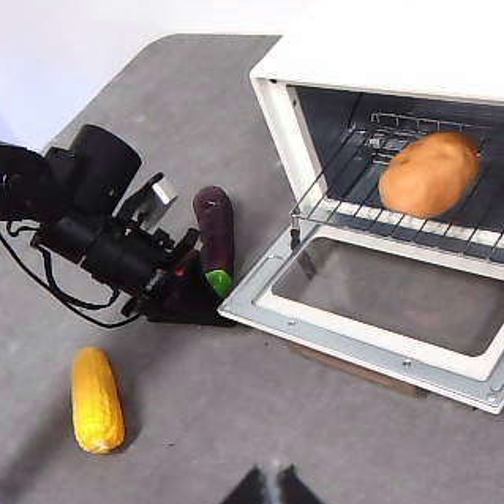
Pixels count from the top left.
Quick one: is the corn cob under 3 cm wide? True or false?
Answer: False.
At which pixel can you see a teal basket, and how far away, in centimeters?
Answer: The camera can't see the teal basket from here.
